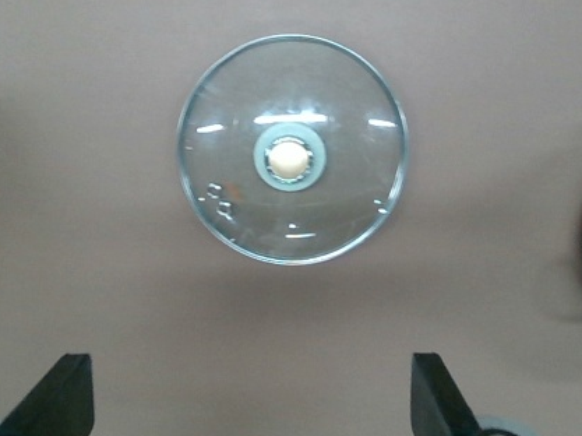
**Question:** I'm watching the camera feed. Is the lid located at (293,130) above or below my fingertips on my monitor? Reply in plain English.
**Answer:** In the image, the lid located at (293,130) is above the fingertips.

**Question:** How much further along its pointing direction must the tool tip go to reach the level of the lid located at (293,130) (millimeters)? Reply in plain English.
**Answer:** The approach-axis offset between the TCP and the lid located at (293,130) is 405 mm.

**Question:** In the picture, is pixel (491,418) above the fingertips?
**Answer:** No.

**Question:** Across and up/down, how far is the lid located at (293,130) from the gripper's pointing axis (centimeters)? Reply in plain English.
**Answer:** The sideways and vertical offset from the gripper's axis to the lid located at (293,130) is 1.6 cm to the right and 5.9 cm up.

